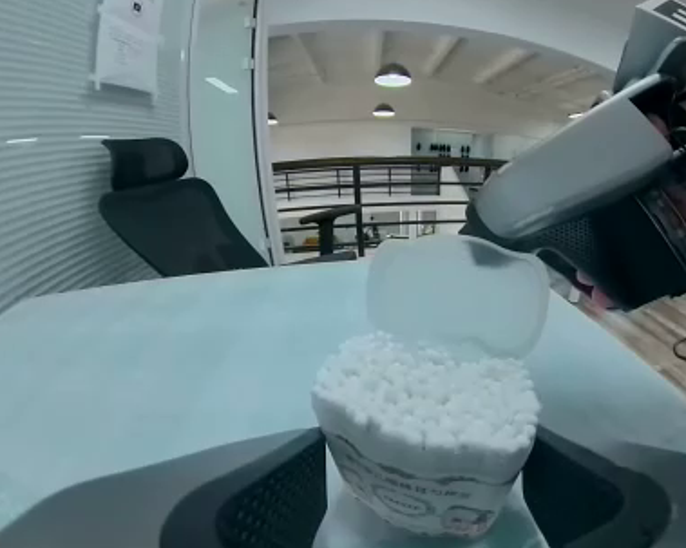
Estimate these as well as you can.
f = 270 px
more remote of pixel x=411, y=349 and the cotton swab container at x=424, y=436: Pixel x=411, y=349
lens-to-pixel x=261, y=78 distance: 201.1 cm
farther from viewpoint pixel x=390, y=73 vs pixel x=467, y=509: Pixel x=390, y=73
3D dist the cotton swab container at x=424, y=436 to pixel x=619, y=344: 22.9 cm
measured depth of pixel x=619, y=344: 14.9 cm
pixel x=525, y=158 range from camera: 7.4 cm
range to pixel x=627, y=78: 7.7 cm
